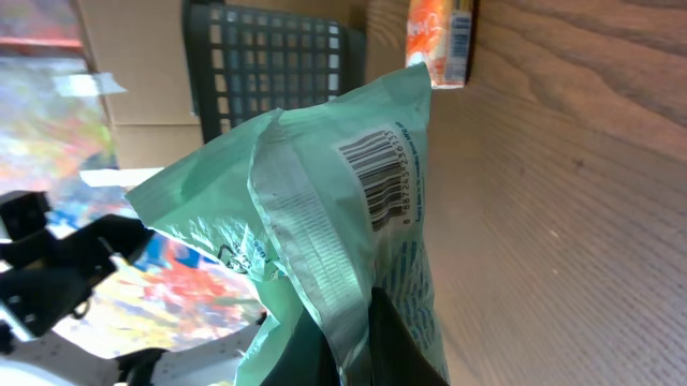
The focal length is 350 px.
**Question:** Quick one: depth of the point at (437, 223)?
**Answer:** Close to 30.0 cm.

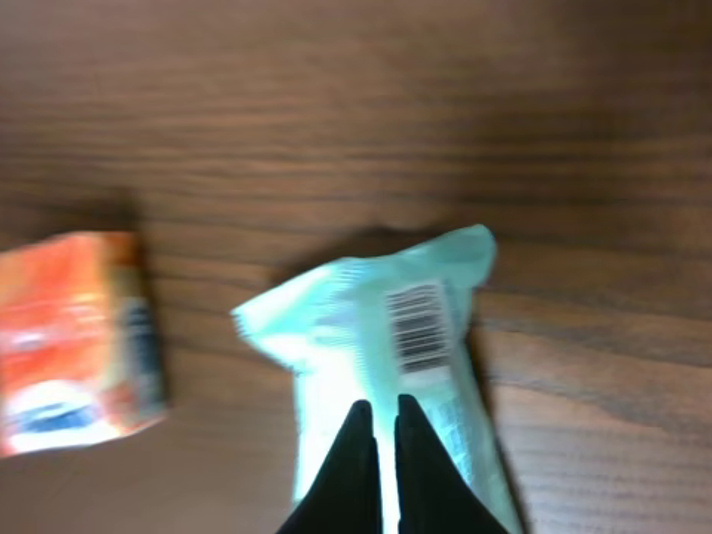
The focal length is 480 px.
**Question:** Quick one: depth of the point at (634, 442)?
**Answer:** Close to 14.3 cm.

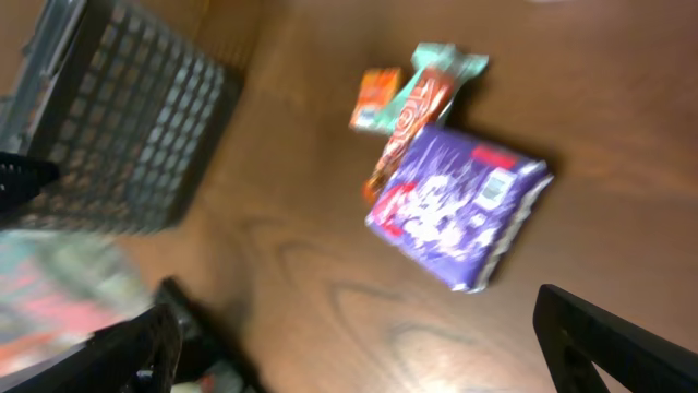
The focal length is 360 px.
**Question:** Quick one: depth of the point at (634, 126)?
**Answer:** Close to 30.4 cm.

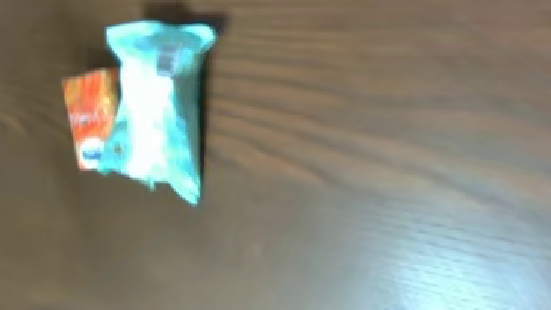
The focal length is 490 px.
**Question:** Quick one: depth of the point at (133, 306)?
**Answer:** Close to 43.0 cm.

